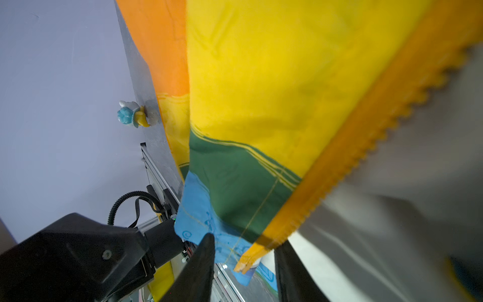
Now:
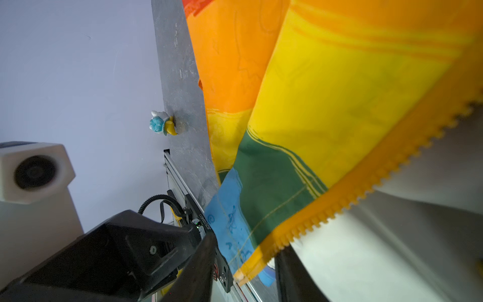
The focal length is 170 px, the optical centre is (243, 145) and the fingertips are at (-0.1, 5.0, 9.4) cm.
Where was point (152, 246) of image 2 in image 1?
[106, 250]
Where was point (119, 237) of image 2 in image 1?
[58, 245]
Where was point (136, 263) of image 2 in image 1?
[84, 271]
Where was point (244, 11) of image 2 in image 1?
out of view
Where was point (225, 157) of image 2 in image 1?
[184, 149]
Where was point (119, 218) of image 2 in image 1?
[58, 224]
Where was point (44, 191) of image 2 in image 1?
out of view
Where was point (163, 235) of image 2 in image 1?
[107, 238]
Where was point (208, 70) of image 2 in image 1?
[144, 43]
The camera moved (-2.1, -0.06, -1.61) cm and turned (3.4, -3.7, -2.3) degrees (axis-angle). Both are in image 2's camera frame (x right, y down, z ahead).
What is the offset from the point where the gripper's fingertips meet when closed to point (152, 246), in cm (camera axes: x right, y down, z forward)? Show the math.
Match in image 1: (106, 250)
Lens distortion: small
With the camera's turn undone = (106, 250) rotated by (-3.4, 3.7, 2.3) degrees = (114, 253)
Shift in x = 114 - 152 = -38 px
Pixels from centre = 114 - 243 = -129 px
Depth = (focal length * move right - pixels from centre * move ahead) / shift = (170 * (-2.1) - (-129) * (-1.61)) / (-38) = (-357 - 207.69) / (-38) = -564.69 / (-38) = 14.9 cm
Right of the camera: about -8.0 cm
Down from the camera: about 8.3 cm
Offset = (right, down, depth) - fingertips = (-8.0, 8.3, 14.9) - (-0.1, 5.0, 9.4) = (-7.9, 3.3, 5.5) cm
Is that point where the fingertips would close? no
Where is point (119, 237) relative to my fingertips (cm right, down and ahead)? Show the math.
Match in image 1: (58, 245)
Lens distortion: small
With the camera's turn undone = (58, 245) rotated by (-3.4, 3.7, 2.3) degrees = (71, 245)
Shift in x = 71 - 119 = -48 px
Pixels from centre = 71 - 243 = -172 px
Depth = (focal length * move right - pixels from centre * move ahead) / shift = (170 * (-2.1) - (-172) * (-1.61)) / (-48) = (-357 - 276.92) / (-48) = -633.92 / (-48) = 13.2 cm
Right of the camera: about -9.7 cm
Down from the camera: about 6.7 cm
Offset = (right, down, depth) - fingertips = (-9.7, 6.7, 13.2) - (-0.1, 5.0, 9.4) = (-9.6, 1.7, 3.8) cm
Is that point where the fingertips would close? no
